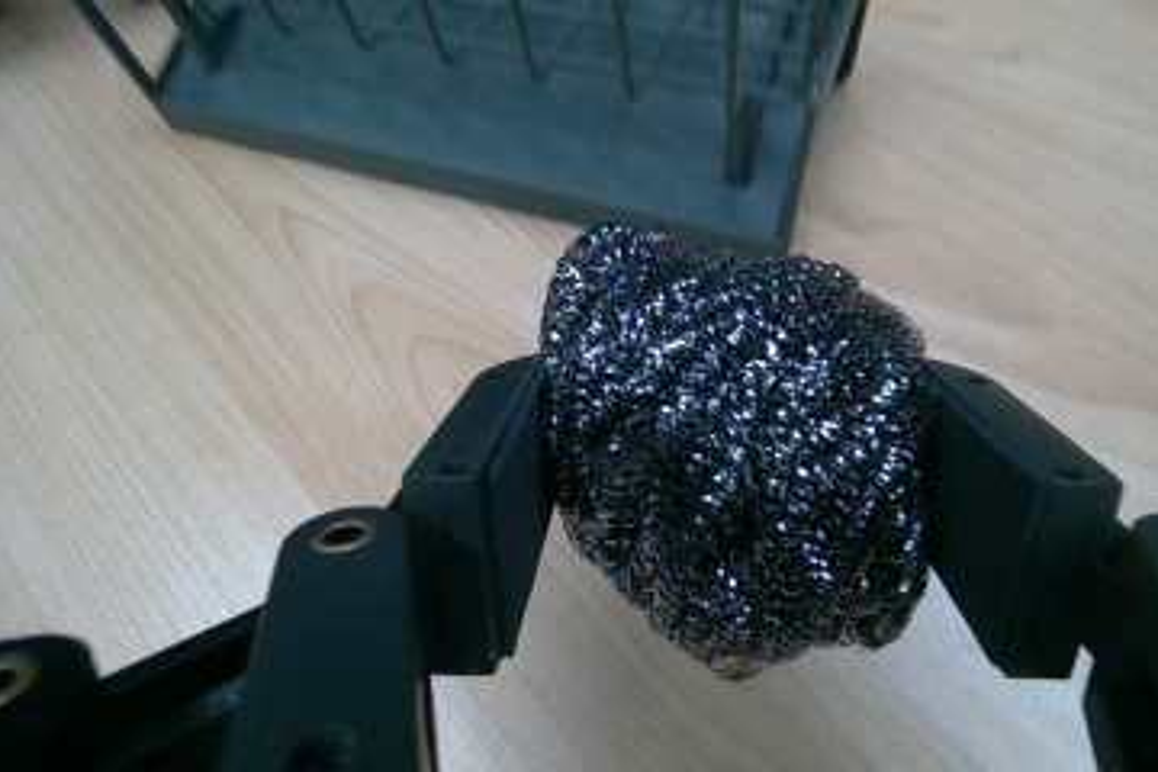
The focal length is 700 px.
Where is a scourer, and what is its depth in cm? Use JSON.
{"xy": [741, 410], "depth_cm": 8.4}
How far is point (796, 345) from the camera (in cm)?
8.6
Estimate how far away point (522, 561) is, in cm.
8.4
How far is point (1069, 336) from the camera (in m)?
0.191
